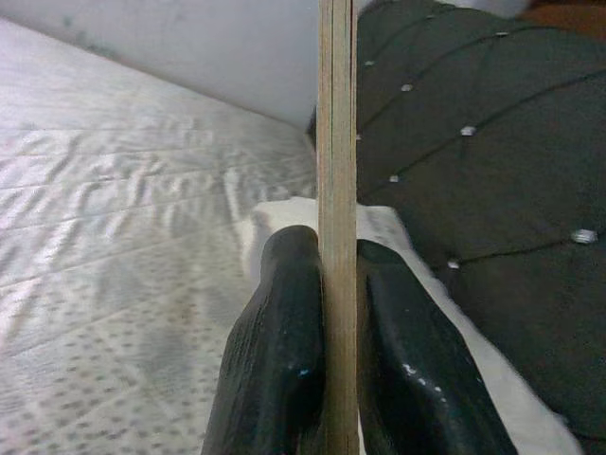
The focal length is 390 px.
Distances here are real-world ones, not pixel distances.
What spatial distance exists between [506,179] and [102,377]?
0.620m

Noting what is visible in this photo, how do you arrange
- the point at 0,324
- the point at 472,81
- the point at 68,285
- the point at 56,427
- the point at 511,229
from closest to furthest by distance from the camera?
the point at 56,427
the point at 0,324
the point at 68,285
the point at 511,229
the point at 472,81

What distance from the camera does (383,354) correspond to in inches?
2.41

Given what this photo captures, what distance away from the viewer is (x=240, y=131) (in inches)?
47.46

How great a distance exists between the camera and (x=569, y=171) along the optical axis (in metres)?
0.518

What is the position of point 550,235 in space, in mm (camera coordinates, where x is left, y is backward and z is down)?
(-328, -516, 11)

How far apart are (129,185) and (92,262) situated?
0.756 feet

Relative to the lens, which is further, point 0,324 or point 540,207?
point 540,207

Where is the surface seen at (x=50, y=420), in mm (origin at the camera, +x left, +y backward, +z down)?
(251, -377, 189)

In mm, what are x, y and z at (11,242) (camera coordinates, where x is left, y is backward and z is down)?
(403, -525, 20)

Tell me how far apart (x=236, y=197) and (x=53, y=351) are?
19.97 inches

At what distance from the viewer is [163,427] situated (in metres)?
0.416

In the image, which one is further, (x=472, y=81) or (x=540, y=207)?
(x=472, y=81)

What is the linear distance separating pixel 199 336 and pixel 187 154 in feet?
1.776

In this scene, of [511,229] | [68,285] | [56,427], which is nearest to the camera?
[56,427]

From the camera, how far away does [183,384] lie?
466 mm

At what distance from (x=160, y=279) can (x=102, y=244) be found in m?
0.106

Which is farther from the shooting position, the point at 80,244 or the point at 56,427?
the point at 80,244

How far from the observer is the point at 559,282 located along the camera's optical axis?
49.0 cm

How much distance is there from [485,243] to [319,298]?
0.609 m

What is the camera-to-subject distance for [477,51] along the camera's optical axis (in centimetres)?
75.7

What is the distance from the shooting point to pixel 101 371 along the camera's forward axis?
436 millimetres

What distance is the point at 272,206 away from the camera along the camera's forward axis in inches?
27.95
